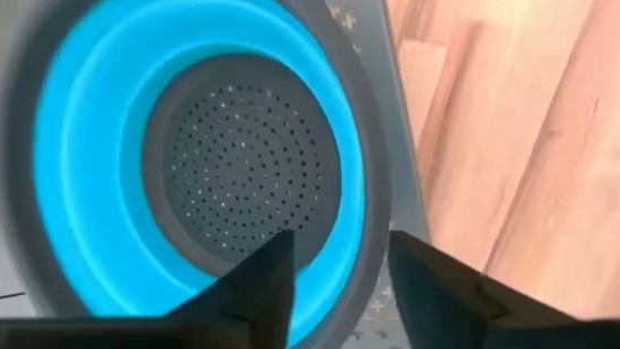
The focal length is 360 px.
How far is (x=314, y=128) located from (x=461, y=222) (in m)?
0.199

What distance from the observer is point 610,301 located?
11.94 inches

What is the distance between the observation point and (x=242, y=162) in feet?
0.739

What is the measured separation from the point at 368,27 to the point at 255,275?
15.7cm

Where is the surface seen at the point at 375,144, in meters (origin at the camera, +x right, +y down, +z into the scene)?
(0.023, -0.011, 0.128)

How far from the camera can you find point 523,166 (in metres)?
0.312

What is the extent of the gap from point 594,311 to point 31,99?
440mm

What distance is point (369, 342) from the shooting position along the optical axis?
211mm

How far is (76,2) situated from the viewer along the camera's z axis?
170mm

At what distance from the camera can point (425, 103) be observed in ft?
1.087

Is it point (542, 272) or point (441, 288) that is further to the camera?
point (542, 272)

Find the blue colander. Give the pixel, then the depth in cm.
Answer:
[207, 159], 23.2 cm

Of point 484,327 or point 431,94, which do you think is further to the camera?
point 431,94

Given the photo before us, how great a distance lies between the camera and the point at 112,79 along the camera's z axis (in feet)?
0.691

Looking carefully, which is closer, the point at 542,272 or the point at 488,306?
the point at 488,306

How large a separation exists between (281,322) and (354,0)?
168mm

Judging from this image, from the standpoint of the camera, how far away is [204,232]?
241 millimetres

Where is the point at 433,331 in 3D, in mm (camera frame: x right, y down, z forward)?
(26, 33, 75)
